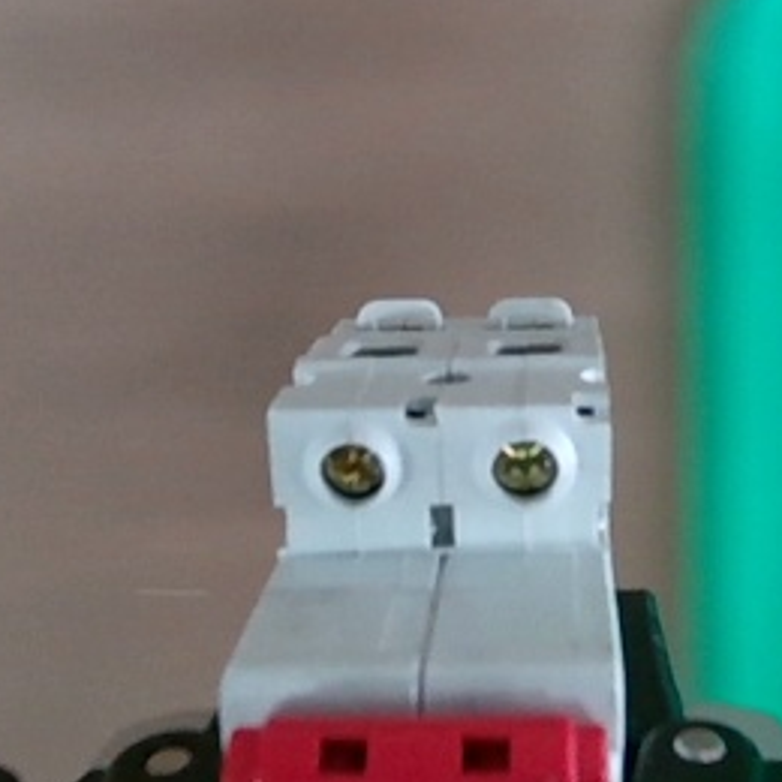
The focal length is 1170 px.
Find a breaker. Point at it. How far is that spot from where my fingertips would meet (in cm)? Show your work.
Where the fingertips would meet: pixel (466, 651), depth ≈ 16.4 cm
Breaker: pixel (425, 672), depth ≈ 10.3 cm
Ahead = object depth - fingertip depth = 10.3 - 16.4 = -6.1 cm
Right of the fingertips ≈ 0.0 cm
Down from the fingertips ≈ -2.0 cm
Distance = √(ahead² + right² + down²) = √((-6.1)² + 0.0² + (-2.0)²) = 6.4 cm
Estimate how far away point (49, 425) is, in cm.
31.1
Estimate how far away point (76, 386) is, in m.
0.307
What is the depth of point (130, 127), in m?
0.286
